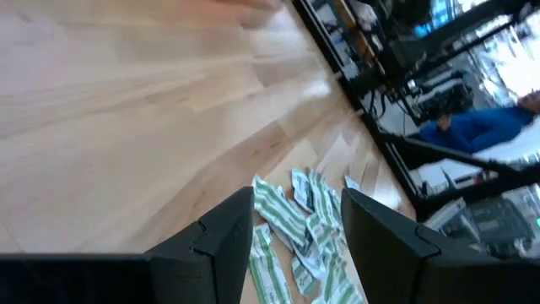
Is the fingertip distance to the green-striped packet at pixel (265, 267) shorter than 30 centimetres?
Yes.
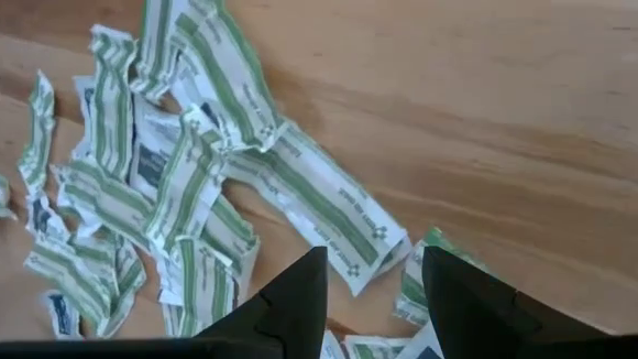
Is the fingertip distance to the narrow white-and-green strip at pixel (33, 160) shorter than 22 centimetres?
No.
